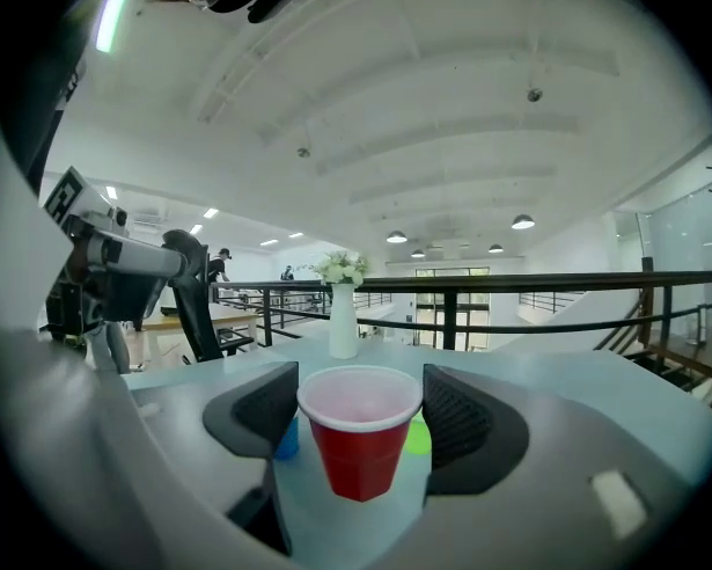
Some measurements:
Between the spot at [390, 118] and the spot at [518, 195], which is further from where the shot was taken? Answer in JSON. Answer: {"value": "spot at [518, 195]"}
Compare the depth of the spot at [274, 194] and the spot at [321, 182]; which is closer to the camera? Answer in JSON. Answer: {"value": "spot at [274, 194]"}
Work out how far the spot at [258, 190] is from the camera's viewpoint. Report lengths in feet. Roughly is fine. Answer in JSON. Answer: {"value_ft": 9}
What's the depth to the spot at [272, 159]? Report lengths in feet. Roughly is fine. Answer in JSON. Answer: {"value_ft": 9}
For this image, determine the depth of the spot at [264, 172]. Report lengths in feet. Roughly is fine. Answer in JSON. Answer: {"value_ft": 9}
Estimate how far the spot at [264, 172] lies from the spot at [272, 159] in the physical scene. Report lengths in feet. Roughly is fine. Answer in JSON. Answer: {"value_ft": 1}
